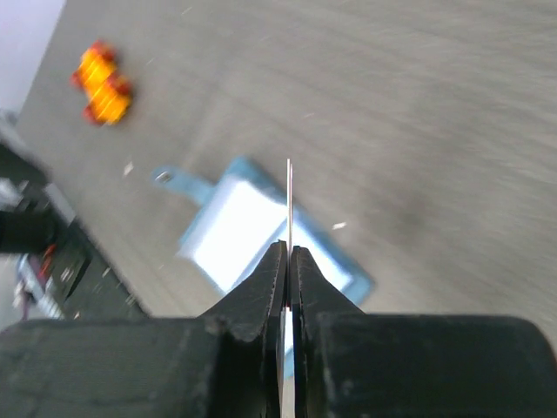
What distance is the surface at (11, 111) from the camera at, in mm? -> It's about 674 mm away.
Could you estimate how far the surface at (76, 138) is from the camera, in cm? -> The surface at (76, 138) sits about 51.9 cm away.
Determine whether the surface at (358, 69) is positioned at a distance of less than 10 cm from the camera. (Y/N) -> N
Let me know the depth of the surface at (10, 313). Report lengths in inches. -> Approximately 21.9 in.
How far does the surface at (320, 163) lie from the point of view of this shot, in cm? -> 30.0 cm from the camera.
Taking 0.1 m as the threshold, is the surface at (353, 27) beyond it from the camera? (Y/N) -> Y
